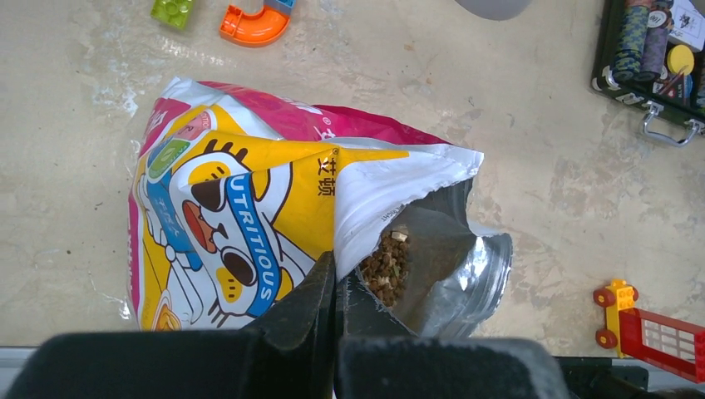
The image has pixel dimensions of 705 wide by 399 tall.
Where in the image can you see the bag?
(250, 165)

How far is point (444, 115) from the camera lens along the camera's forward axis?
18.69 inches

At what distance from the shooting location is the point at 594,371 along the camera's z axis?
545 millimetres

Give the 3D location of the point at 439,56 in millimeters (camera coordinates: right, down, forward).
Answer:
(108, -193, 472)

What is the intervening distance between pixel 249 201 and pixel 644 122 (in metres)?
0.642

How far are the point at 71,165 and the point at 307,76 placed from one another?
0.862 ft

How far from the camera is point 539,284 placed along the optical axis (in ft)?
1.715

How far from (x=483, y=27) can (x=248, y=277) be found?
480 millimetres

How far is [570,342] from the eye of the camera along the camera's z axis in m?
0.541

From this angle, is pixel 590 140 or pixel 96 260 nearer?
pixel 96 260

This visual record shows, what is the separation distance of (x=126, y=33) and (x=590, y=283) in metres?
0.700

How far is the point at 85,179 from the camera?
1.177 ft

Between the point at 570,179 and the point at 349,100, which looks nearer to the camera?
the point at 349,100

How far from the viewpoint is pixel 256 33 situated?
0.393 m

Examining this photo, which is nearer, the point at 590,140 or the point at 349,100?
the point at 349,100

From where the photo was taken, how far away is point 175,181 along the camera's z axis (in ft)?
0.593

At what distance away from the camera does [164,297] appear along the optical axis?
0.710ft

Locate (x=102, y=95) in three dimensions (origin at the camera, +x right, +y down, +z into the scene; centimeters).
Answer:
(-26.2, -11.0, 36.2)
